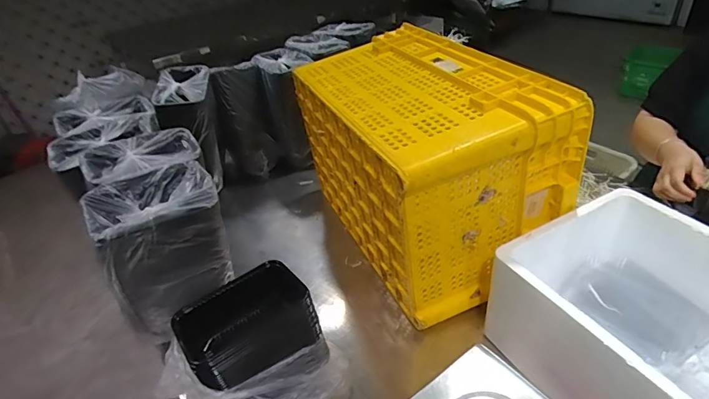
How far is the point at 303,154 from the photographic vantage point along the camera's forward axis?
128.6 cm

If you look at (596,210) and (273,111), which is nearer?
(596,210)

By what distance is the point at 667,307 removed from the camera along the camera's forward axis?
2.335 ft

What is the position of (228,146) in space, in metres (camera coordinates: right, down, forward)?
(-0.360, -0.153, 1.229)

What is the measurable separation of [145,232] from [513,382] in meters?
0.567

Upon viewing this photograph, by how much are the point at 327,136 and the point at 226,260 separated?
330 millimetres

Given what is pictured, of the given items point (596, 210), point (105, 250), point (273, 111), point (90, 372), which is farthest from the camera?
point (90, 372)

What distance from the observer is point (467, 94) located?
0.720 m

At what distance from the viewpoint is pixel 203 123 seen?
110.0 centimetres

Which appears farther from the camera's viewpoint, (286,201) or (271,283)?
(286,201)

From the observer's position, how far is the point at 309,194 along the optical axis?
126.3 cm

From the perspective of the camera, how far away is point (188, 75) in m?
1.162

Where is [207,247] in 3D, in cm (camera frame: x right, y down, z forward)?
(-24.9, 8.2, 72.9)

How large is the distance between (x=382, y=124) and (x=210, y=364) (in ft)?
1.418

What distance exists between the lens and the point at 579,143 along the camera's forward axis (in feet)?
2.194

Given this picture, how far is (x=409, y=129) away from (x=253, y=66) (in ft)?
2.336

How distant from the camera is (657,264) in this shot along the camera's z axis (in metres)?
0.723

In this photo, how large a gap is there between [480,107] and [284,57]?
2.480 ft

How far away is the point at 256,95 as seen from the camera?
1191 millimetres

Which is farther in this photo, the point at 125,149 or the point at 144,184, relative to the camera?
the point at 125,149

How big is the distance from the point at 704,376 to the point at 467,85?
22.48 inches

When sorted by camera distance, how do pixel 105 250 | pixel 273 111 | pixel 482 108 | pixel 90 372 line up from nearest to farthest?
pixel 105 250
pixel 482 108
pixel 273 111
pixel 90 372

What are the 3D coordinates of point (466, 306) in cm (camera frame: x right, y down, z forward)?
(20.8, 19.9, 79.9)
